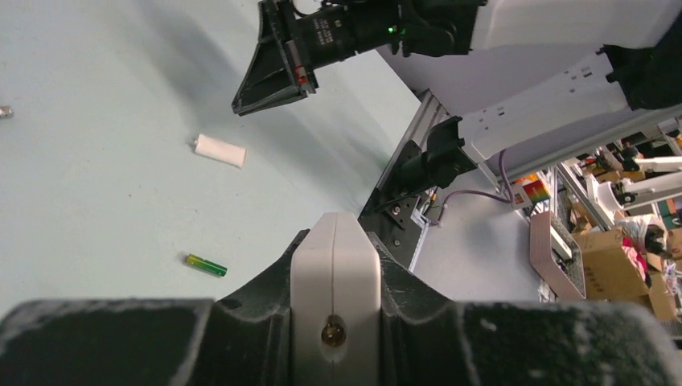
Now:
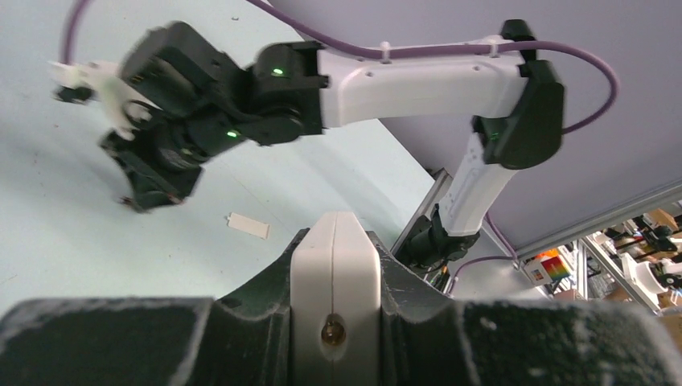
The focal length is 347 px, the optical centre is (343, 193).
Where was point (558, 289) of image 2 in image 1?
[534, 211]
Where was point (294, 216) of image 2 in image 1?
[275, 143]
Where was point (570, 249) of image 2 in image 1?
[545, 172]
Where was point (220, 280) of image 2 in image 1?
[196, 221]
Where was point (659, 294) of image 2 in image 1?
[616, 211]
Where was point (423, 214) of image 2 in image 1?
[411, 139]
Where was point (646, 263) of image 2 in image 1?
[608, 183]
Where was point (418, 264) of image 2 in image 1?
[409, 193]
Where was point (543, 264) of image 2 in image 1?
[524, 188]
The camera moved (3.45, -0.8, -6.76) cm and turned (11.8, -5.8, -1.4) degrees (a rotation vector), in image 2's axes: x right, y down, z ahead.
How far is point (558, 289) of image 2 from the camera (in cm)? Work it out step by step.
In image 1: (534, 211)
Lens distortion: small
Corrected for the turn = (534, 211) rotated by (-11.8, 5.8, 1.4) degrees = (589, 294)
Parallax in x = 589 - 558 = 31 px
Pixels from centre = 589 - 343 = 246 px
Depth = (focal length · move right - pixels from centre · move ahead) / parallax = (347 · 3.45 - 246 · (-6.76)) / 31 = (1197.15 - (-1662.96)) / 31 = 2860.11 / 31 = 92.3 cm
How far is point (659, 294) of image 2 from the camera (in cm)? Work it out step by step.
In image 1: (616, 211)
Lens distortion: small
Corrected for the turn = (616, 211) rotated by (-11.8, 5.8, 1.4) degrees = (688, 298)
Parallax in x = 688 - 659 = 29 px
Pixels from centre = 688 - 343 = 345 px
Depth = (focal length · move right - pixels from centre · move ahead) / parallax = (347 · 3.45 - 345 · (-6.76)) / 29 = (1197.15 - (-2332.2)) / 29 = 3529.35 / 29 = 121.7 cm
